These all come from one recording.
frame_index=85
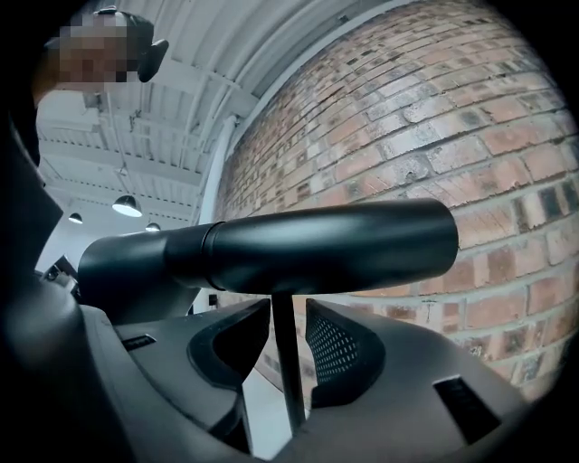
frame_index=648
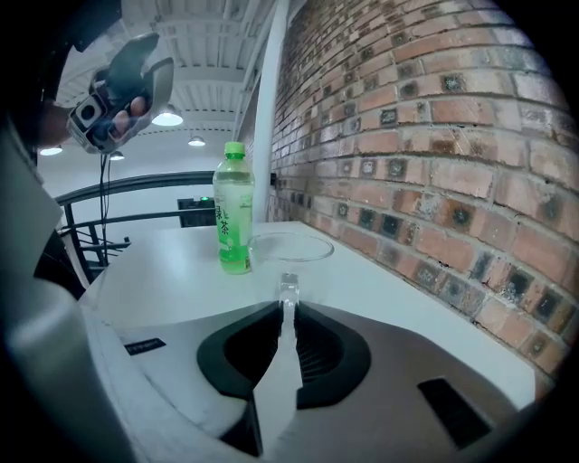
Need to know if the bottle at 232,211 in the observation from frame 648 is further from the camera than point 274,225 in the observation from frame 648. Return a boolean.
false

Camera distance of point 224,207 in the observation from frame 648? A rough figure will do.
~20 centimeters

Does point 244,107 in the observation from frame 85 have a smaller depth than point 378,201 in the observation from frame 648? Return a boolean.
false

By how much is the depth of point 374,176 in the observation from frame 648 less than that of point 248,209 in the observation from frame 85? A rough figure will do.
41 centimeters

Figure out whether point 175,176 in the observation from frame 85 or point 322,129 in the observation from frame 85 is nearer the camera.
point 322,129 in the observation from frame 85

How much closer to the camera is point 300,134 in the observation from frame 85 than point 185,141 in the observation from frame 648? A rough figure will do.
309 centimeters

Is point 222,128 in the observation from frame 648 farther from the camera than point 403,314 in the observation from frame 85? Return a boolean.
true

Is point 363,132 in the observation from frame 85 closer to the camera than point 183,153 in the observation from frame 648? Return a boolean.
true

